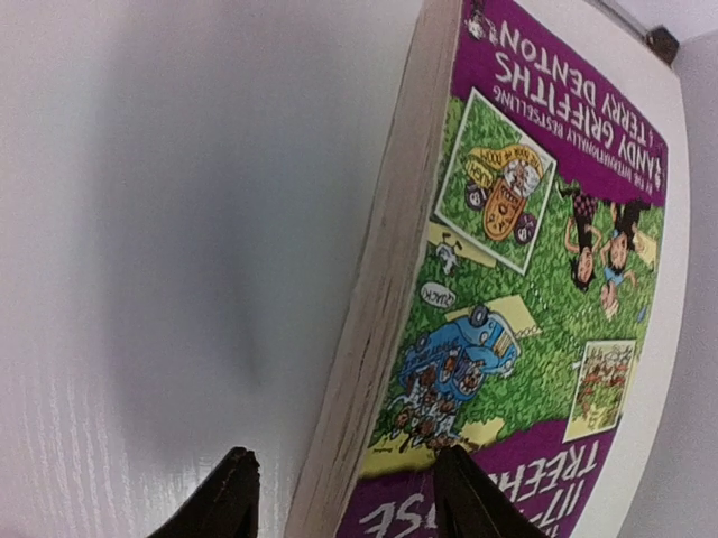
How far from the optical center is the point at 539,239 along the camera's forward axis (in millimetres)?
98

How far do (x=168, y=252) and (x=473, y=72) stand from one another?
9.6cm

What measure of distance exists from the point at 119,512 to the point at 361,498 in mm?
85

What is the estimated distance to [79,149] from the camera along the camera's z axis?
0.089 m

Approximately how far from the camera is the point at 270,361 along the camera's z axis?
0.110 meters

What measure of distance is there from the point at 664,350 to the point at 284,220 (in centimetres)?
23.4

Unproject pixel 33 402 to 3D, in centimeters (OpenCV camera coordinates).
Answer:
(-9.9, 4.1, 8.7)

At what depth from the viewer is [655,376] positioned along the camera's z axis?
0.180 m

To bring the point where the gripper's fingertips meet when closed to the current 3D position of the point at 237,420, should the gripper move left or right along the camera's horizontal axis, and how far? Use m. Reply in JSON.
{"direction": "left", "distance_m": 0.037}

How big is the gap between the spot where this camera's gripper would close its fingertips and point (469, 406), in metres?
0.033

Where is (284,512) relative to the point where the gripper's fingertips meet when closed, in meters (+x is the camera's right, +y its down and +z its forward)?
(-0.025, 0.032, 0.020)

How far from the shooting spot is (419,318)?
3.46 inches

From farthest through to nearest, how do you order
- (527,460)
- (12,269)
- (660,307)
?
(660,307)
(527,460)
(12,269)

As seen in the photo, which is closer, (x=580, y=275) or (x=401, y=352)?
(x=401, y=352)

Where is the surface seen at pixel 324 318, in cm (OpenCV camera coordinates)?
(-0.8, 1.5, 11.5)

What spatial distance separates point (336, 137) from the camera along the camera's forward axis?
11.2cm

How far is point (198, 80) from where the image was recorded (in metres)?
0.098

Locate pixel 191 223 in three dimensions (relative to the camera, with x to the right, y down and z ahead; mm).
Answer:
(-44, -13, 101)

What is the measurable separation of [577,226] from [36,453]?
0.616 feet

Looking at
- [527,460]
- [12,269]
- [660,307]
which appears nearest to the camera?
[12,269]

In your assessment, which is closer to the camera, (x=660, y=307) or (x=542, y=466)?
(x=542, y=466)

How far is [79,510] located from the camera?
0.300 feet

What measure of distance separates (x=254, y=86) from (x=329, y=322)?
74 mm

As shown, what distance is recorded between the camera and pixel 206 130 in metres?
0.100

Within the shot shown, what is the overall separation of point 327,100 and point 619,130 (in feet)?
0.344

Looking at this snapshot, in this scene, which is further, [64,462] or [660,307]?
[660,307]

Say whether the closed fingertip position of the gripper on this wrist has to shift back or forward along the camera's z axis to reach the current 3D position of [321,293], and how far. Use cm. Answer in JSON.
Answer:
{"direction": "forward", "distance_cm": 2.0}
